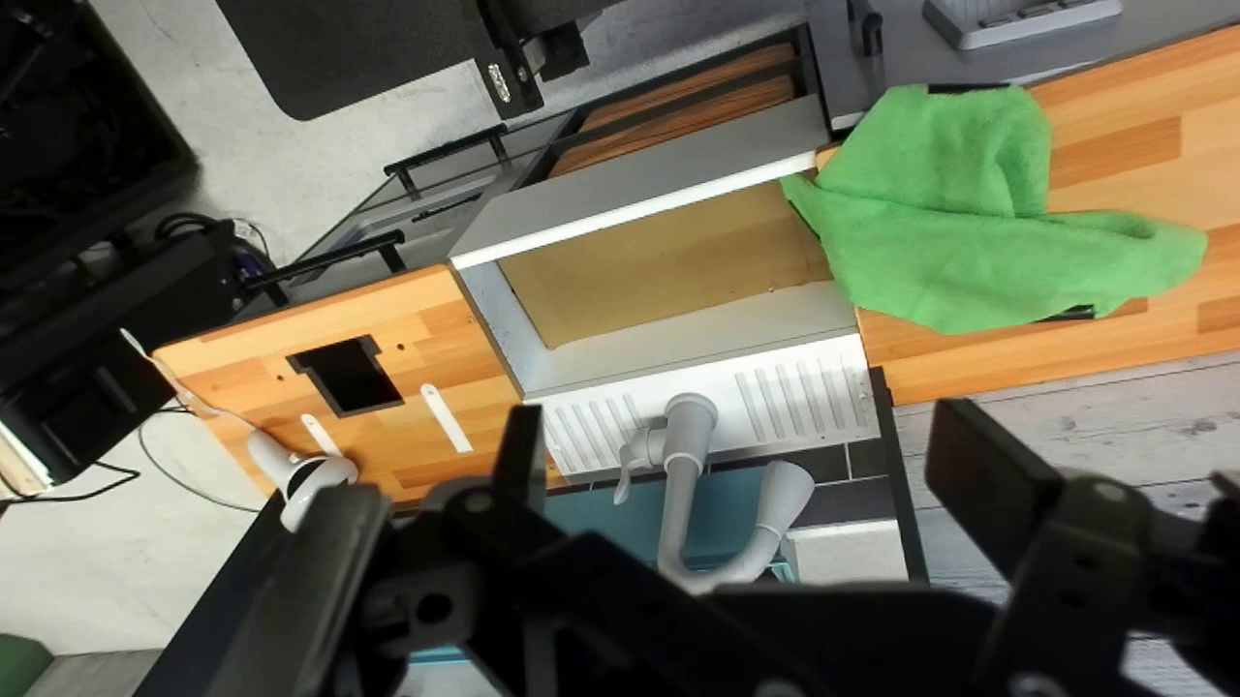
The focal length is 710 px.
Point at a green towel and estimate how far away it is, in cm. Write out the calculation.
Position in the image: (953, 257)
Edge pixels: (912, 320), (1049, 149)
Span in the image = √((1049 - 912)² + (320 - 149)²) = 219 px
True span ≈ 15.5 cm
Distance from the camera = focal length × true span / span in the image = 710 × 15.5 / 219 = 50.3 cm
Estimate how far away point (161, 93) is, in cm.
127.2
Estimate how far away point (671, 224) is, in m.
0.68
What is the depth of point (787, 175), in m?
0.56
